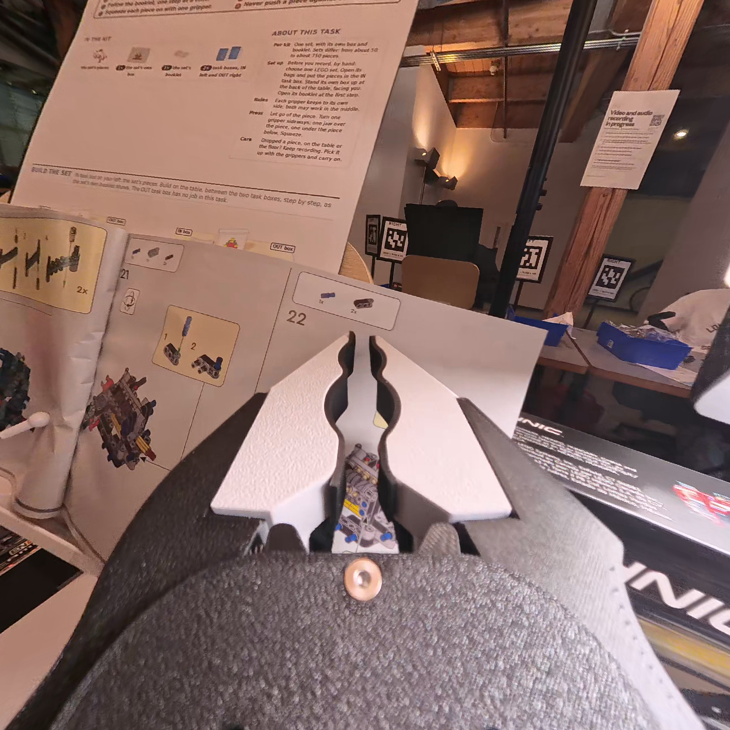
How far is the open instruction booklet at (x=454, y=355) located from the large printed sheet at (x=197, y=99)?

24.5 cm

Camera-to-large printed sheet at (x=197, y=99) range?

21.0 cm

Please tell me the depth of the spot at pixel (x=61, y=189) as seen from the camera.

22.7 cm

